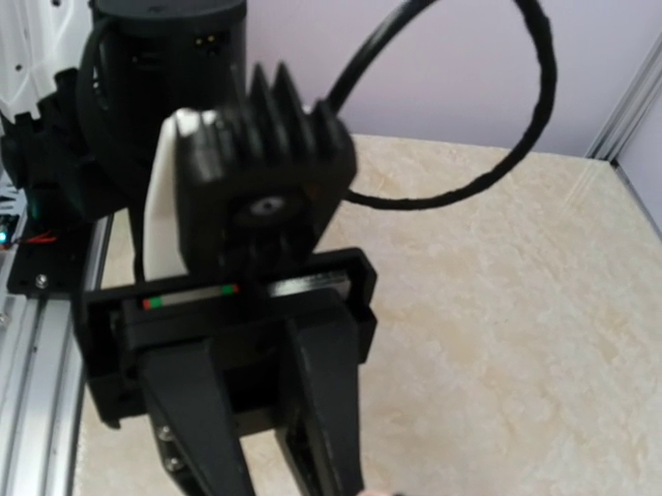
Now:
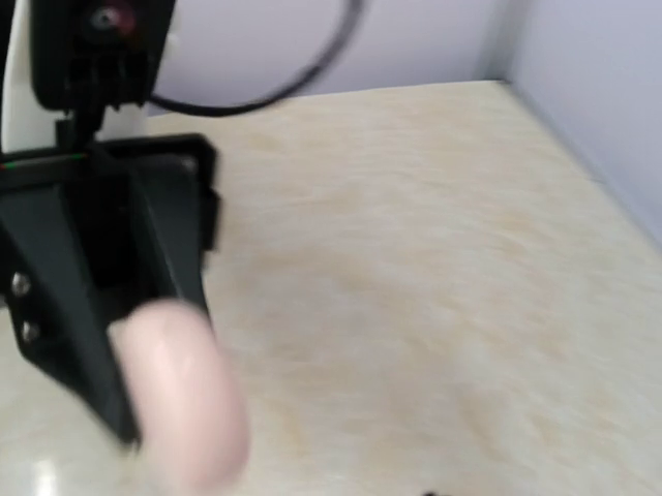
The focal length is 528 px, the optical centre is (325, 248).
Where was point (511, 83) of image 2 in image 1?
[618, 166]
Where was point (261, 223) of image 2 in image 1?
[378, 272]
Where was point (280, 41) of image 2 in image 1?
[415, 82]
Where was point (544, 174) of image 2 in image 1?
[645, 273]
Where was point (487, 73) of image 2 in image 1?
[597, 151]
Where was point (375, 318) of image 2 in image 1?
[478, 395]
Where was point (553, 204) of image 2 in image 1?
[650, 307]
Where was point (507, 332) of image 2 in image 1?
[594, 431]
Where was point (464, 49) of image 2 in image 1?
[584, 124]
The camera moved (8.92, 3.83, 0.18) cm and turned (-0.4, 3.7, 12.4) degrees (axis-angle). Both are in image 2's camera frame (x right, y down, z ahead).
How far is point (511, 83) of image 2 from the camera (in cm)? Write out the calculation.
Match in image 1: (618, 166)
Lens distortion: too large to triangulate
Depth ~ 83.7 cm
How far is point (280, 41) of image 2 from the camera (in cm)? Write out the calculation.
Match in image 1: (415, 82)
Lens distortion: too large to triangulate
Depth ~ 70.0 cm
